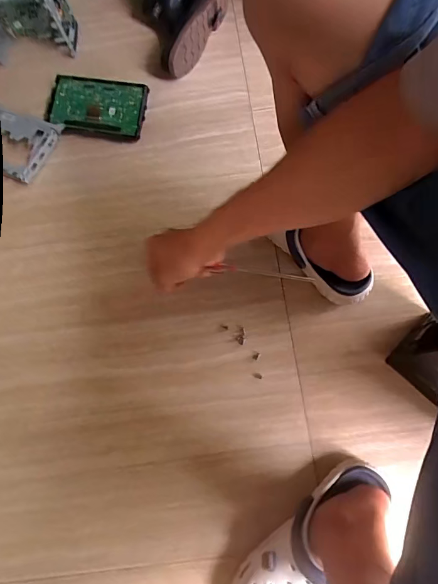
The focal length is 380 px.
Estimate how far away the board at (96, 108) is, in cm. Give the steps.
Opposite edges: (50, 96), (145, 114)
True span ~ 19.8 cm
Span in pixels = sqrt((145 - 50)**2 + (114 - 96)**2) = 97 px
Depth = focal length * true span / span in pixels = 380 * 19.8 / 97 = 77.6 cm
